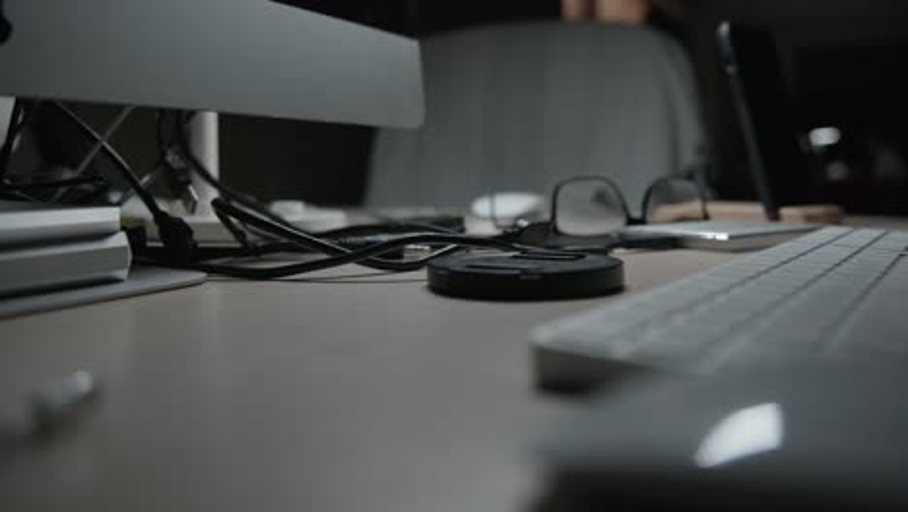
How far from the eyeglasses at (612, 214) is the black lens cap at (526, 276) in cm? Leave out the unit. 30
How far from the computer mouse at (509, 206) is the chair backrest at (542, 115) in cm? Leave out the unit. 59
How far from the point at (212, 37) is the point at (575, 30) in cm? Leave out the unit. 95
How far from the point at (874, 84) is the point at (383, 41) in cm? Leave out the unit. 163
Please determine whether the eyeglasses at (612, 214) is closer to the camera than the chair backrest. yes
Need depth of the black lens cap from the camera. Report lengths in cm. Leave out the unit. 59
Quick one: depth of the computer mouse at (509, 206) in cm? Leave out the unit. 103
